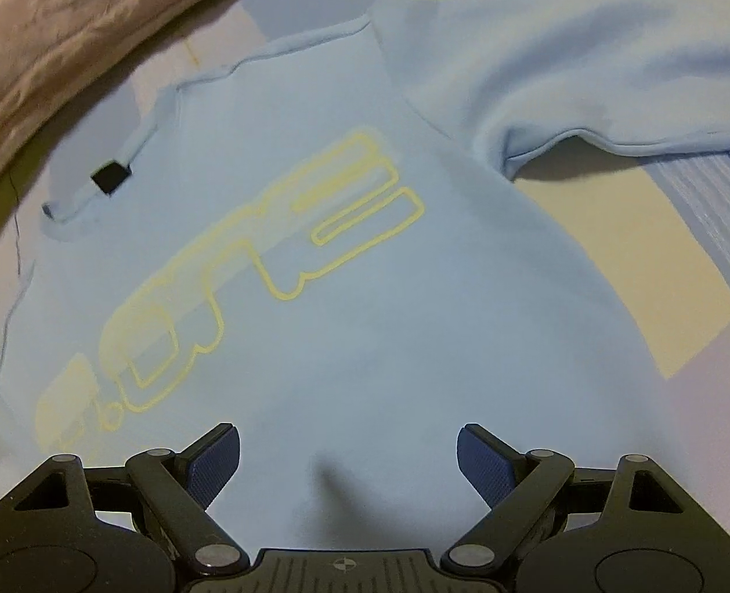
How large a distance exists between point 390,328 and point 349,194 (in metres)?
0.090

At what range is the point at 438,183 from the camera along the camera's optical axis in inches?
9.62

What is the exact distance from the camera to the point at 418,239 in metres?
0.242

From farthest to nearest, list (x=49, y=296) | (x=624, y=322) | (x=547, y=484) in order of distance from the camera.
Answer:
(x=49, y=296) → (x=624, y=322) → (x=547, y=484)

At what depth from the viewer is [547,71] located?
0.821 ft

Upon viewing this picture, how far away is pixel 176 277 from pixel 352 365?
150 millimetres

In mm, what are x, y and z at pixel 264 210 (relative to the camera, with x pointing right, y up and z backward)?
(-67, 59, -282)

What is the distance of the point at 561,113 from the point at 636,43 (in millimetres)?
117

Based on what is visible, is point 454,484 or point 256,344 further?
point 256,344

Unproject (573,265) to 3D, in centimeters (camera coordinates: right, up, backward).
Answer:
(11.1, 1.8, -21.1)

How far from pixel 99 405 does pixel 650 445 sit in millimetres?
369

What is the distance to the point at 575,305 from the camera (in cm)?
20.6

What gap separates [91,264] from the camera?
32.5 cm

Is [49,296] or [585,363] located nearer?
[585,363]

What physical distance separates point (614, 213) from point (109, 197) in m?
0.396

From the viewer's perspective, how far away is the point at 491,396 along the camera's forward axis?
208 mm

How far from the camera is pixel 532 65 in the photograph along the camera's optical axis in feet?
0.821

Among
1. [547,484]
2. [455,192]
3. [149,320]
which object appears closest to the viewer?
[547,484]

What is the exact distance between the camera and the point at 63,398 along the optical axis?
29.9cm

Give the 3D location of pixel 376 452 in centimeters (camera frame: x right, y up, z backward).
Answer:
(0.7, -8.1, -21.6)

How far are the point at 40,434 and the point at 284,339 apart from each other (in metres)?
0.272

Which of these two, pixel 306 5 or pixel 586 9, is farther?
pixel 306 5

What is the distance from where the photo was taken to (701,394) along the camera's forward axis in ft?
0.570
